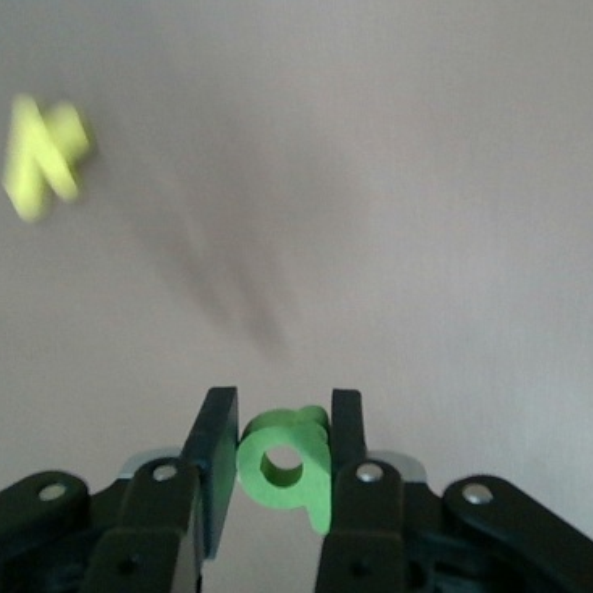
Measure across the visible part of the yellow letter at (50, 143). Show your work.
Actual size ≈ 4.0 cm
Edges: (41, 217), (55, 103)
Size in the image = √((55 − 41)² + (217 − 103)²) = 115 px
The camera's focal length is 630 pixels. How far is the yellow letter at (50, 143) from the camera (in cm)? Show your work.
Depth = focal length × actual size ÷ size in the image = 630 × 4.0 ÷ 115 = 21.9 cm
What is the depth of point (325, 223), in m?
0.218
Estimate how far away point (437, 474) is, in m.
0.230
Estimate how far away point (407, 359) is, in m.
0.224
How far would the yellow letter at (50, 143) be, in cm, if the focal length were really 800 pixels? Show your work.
Depth = focal length × actual size ÷ size in the image = 800 × 4.0 ÷ 115 = 27.8 cm
